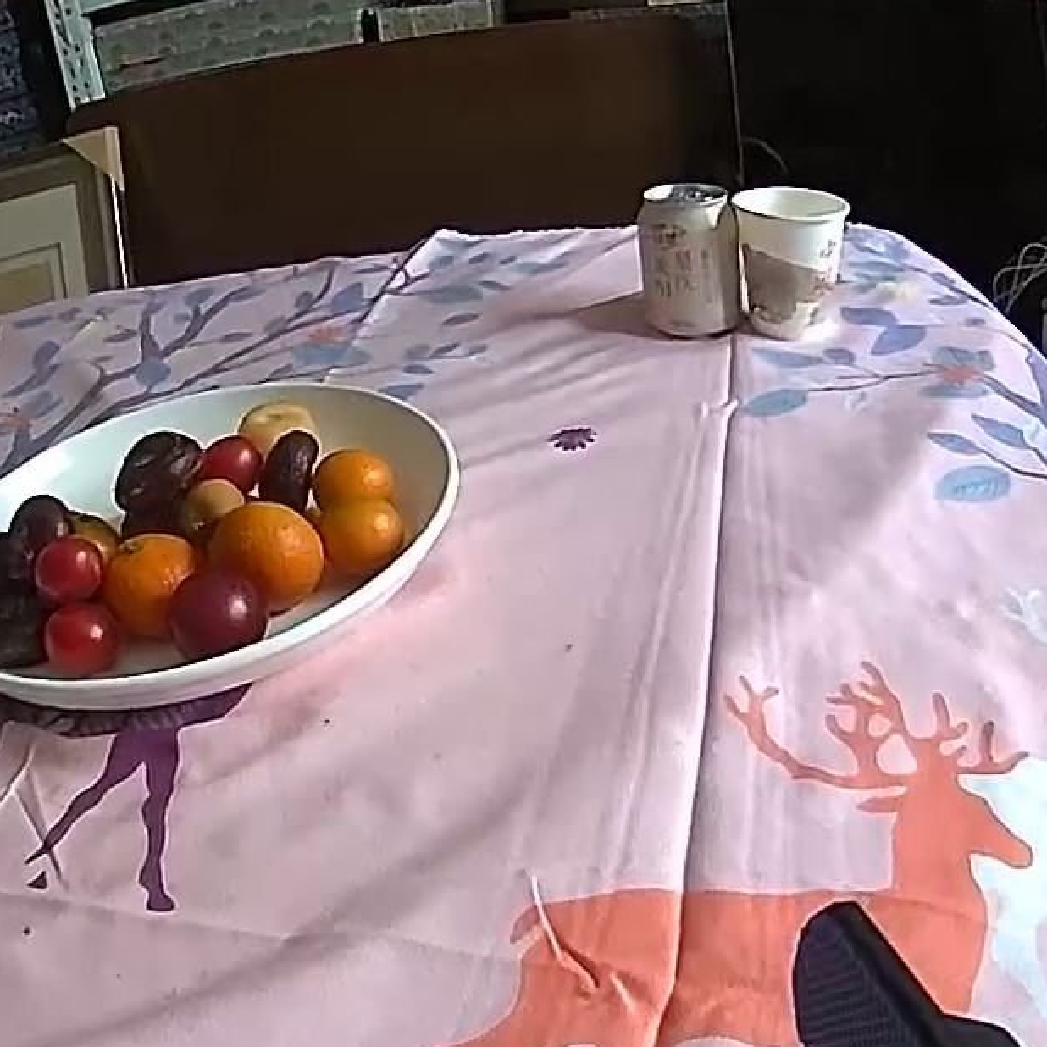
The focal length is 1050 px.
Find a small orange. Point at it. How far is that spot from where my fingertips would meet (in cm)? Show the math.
Where the fingertips would meet: pixel (391, 913), depth ≈ 12.9 cm
Small orange: pixel (266, 544), depth ≈ 40.9 cm
Ahead = object depth - fingertip depth = 40.9 - 12.9 = 28.0 cm
Right of the fingertips ≈ -4.7 cm
Down from the fingertips ≈ -6.8 cm
Straight-line distance = √(ahead² + right² + down²) = √(28.0² + (-4.7)² + (-6.8)²) = 29.2 cm
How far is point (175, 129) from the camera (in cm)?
133.7
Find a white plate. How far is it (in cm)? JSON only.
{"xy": [78, 468], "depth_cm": 54.7}
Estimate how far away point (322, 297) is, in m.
0.765
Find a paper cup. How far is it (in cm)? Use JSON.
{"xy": [793, 231], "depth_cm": 54.9}
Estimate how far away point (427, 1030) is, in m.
0.268
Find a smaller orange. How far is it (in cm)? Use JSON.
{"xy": [360, 536], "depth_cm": 42.5}
